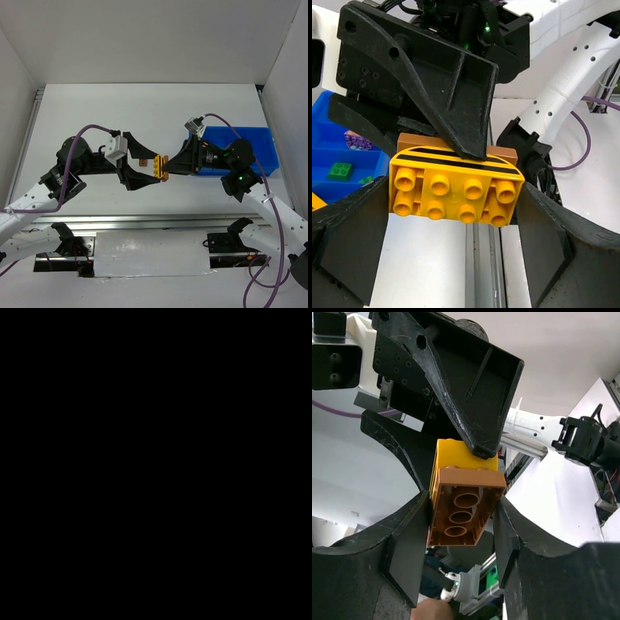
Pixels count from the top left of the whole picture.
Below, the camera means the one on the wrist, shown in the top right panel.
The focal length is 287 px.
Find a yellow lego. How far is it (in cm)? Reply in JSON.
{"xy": [453, 189], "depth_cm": 13.4}
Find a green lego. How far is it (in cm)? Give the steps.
Location: (340, 171)
Edge pixels: (329, 169), (351, 172)
Apparent size = sqrt((351 - 329)^2 + (172 - 169)^2) = 22 px
Physical size ≈ 4.6 cm
Distance = focal length * physical size / apparent size = 287 * 4.6 / 22 = 60.0 cm
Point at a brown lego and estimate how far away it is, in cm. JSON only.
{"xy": [505, 153], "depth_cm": 15.1}
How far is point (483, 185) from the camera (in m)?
0.13
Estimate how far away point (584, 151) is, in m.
0.67
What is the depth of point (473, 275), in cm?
47.1
